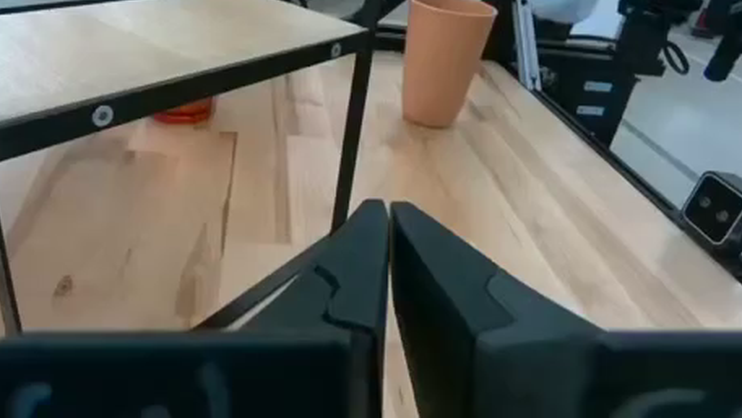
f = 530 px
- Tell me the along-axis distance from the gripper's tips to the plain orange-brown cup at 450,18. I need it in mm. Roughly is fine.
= 407
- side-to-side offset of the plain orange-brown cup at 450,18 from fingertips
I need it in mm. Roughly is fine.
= right: 92
